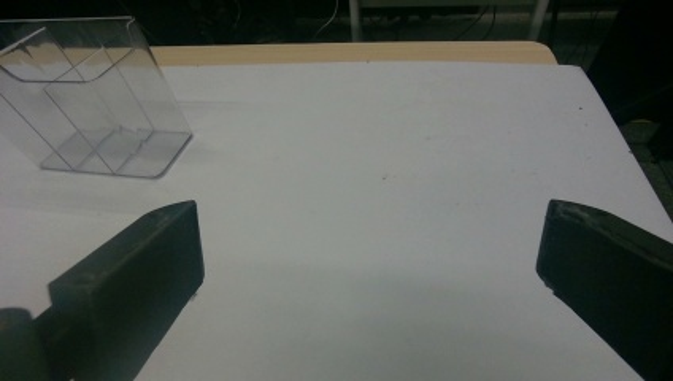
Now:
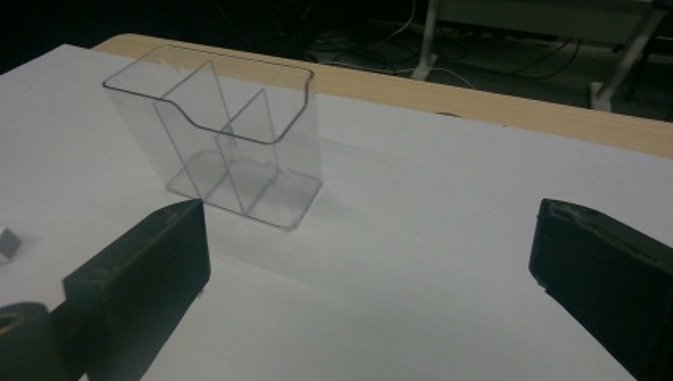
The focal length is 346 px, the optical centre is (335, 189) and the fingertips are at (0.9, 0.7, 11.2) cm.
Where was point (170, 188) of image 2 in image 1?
[43, 166]
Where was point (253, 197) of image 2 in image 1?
[122, 159]
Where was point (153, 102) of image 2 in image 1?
out of view
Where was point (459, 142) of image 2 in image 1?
[325, 82]
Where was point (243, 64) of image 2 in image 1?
[79, 26]
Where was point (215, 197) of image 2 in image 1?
[86, 166]
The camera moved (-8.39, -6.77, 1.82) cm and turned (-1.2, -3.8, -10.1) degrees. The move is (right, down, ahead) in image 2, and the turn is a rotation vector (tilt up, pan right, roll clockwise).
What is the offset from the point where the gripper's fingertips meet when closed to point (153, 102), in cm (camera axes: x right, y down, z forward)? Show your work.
Same point in image 1: out of view, so can't triangulate
Depth by eye ≈ 21.4 cm
Right of the camera ≈ -11.4 cm
Down from the camera ≈ -5.5 cm
From the fingertips = (right, down, depth) − fingertips = (-11.4, -5.5, 21.4) − (0.9, 0.7, 11.2) = (-12.3, -6.2, 10.2) cm
Between the fingers? no
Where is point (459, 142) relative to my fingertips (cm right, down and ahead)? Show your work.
Same point in image 1: (325, 82)
Lens distortion: small
With the camera's turn undone = (325, 82) rotated by (1.2, 3.8, 10.1) degrees = (368, 76)
Shift in x = 368 − 459 = -91 px
Pixels from centre = 368 − 335 = 33 px
Depth = (focal length × move right − pixels from centre × move ahead) ÷ shift = (346 × (-8.39) − 33 × 1.82) ÷ (-91) = (-2902.94 − 60.06) ÷ (-91) = -2963 ÷ (-91) = 32.6 cm
Right of the camera = (x − centre x) × depth ÷ focal length = (459 − 335) × 32.6 ÷ 346 = 11.7 cm
Down from the camera = (y − centre y) × depth ÷ focal length = (142 − 189) × 32.6 ÷ 346 = -4.4 cm
From the fingertips = (right, down, depth) − fingertips = (11.7, -4.4, 32.6) − (0.9, 0.7, 11.2) = (10.8, -5.1, 21.4) cm
Between the fingers? no
